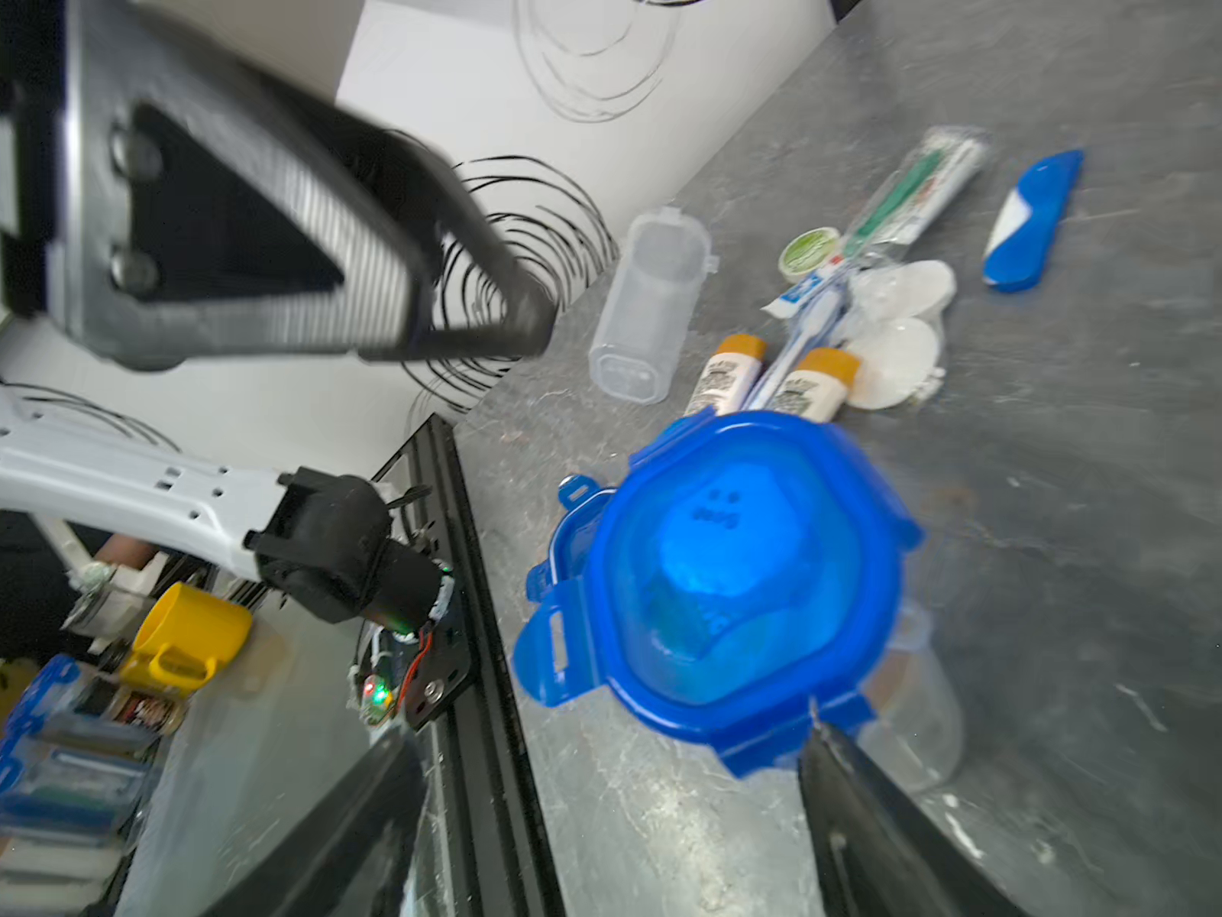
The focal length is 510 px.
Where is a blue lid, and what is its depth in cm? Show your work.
Position in the image: (726, 609)
Opposite edges: (673, 735), (789, 417)
Span in pixels = √((789 - 673)² + (735 - 417)²) = 338 px
Actual span ≈ 8.1 cm
Depth = focal length · actual span / span in pixels = 510 · 8.1 / 338 = 12.2 cm
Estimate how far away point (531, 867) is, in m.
0.277
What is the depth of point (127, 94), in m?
0.094
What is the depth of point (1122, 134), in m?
0.297
